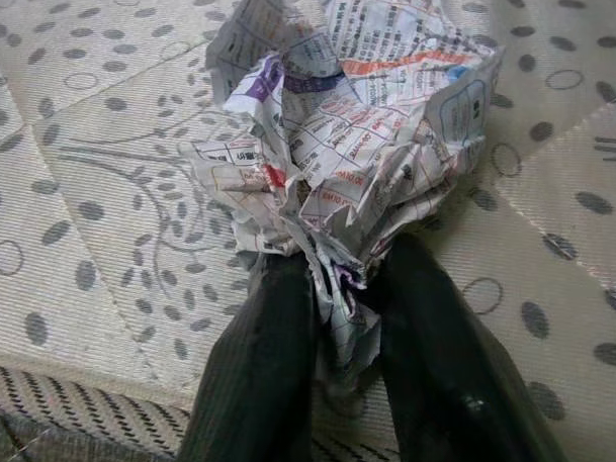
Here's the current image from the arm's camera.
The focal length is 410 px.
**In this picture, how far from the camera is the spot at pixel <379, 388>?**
approx. 3.4 in

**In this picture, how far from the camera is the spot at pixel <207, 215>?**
approx. 4.1 in

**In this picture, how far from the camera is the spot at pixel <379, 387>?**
approx. 3.4 in

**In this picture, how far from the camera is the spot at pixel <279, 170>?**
approx. 3.8 in

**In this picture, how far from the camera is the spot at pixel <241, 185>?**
approx. 4.1 in

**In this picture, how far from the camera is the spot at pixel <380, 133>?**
approx. 4.2 in

